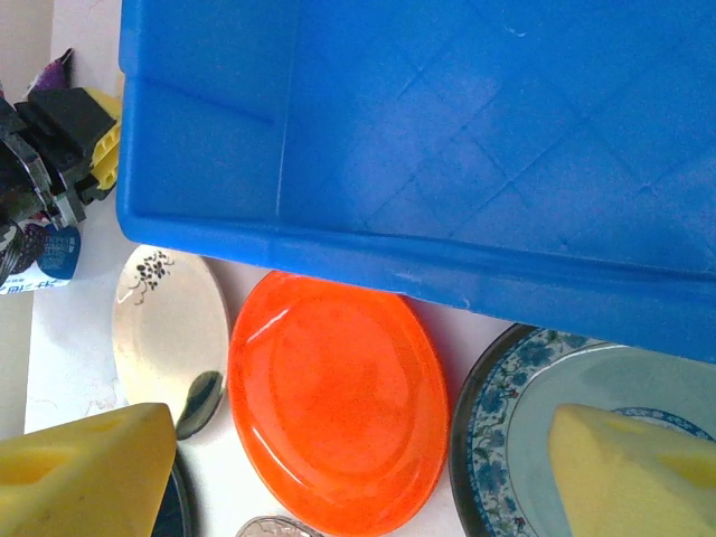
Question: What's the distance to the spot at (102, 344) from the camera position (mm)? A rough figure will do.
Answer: 416 millimeters

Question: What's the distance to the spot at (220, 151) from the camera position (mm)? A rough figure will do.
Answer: 233 millimeters

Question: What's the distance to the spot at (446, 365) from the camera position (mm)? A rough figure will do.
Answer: 210 millimeters

